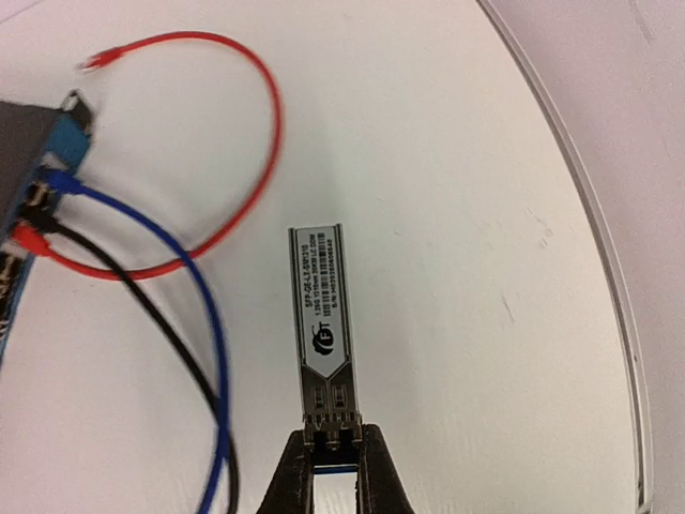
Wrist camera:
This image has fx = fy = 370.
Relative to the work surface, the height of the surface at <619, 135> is 4.1 centimeters.
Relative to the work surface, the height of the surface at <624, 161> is 3.6 centimeters.
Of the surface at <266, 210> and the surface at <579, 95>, the surface at <579, 95> is higher.
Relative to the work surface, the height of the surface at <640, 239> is 2.4 centimeters.
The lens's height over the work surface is 20.7 centimeters.
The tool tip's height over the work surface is 10.3 centimeters.
